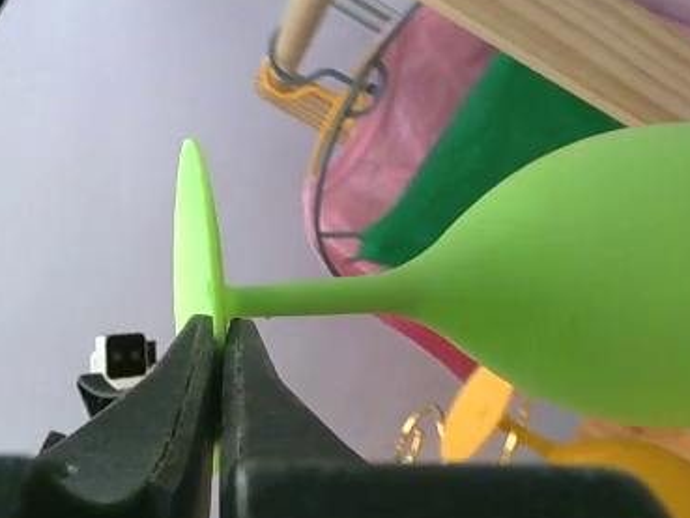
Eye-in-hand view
**Would you say point (507, 221) or point (28, 388) is farther from the camera?**
Point (28, 388)

**Tell me how far into the scene point (561, 60) sits, measured from the camera. Measure in m.**
0.352 metres

**What's the depth of point (651, 2) in this frame in m?**
0.666 metres

**Who is nearer to the camera, point (17, 55) or point (311, 292)?**
Point (311, 292)

